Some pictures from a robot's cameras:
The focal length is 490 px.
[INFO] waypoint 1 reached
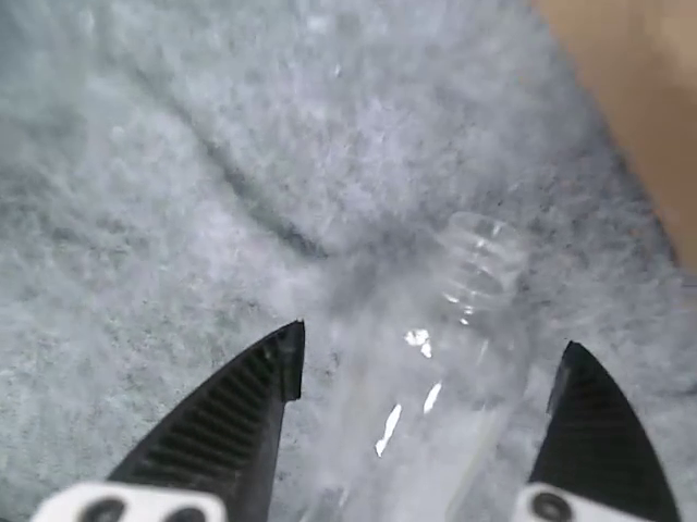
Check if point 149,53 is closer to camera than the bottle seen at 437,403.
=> Yes.
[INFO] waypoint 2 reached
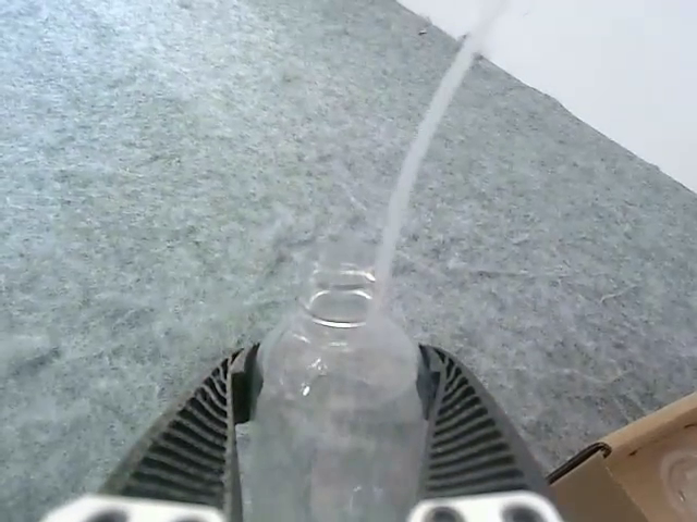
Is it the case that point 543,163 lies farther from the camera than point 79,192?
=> Yes.
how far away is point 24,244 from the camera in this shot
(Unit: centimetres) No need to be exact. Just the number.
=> 25
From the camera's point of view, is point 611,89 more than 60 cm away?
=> No.
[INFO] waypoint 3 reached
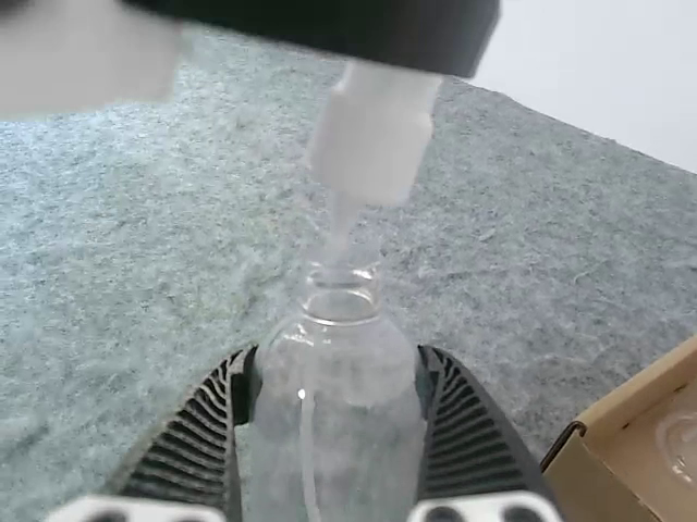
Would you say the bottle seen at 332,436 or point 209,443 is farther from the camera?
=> bottle seen at 332,436
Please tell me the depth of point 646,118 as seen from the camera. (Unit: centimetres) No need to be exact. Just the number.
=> 39
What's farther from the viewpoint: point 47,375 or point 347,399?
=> point 47,375
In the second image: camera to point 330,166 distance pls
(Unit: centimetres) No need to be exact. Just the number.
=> 33
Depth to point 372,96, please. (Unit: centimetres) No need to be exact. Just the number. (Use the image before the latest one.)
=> 39
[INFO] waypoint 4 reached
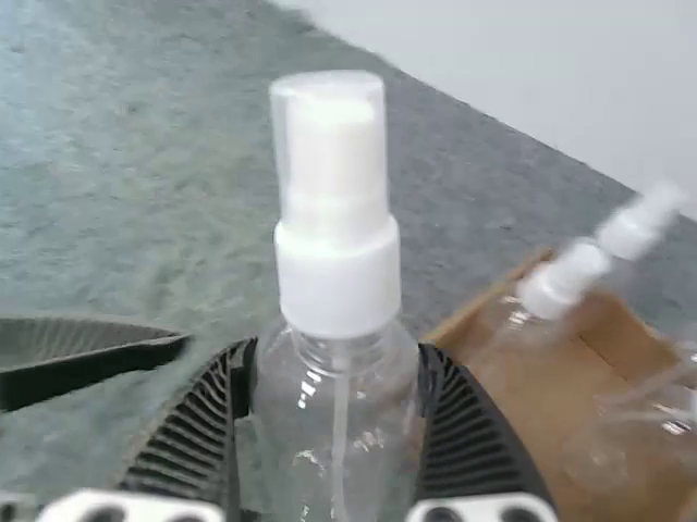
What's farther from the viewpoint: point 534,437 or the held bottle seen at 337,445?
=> point 534,437
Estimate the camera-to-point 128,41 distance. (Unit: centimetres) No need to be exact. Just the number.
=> 51
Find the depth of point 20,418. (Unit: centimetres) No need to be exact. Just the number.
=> 30
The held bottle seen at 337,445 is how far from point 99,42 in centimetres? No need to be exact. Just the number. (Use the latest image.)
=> 53
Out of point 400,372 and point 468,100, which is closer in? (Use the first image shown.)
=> point 468,100
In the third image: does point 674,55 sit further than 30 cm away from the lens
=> Yes.
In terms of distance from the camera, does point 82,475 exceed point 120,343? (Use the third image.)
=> No.
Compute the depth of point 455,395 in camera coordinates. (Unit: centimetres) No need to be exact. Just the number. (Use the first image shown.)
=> 14
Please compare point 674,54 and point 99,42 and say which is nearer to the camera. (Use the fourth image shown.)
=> point 674,54
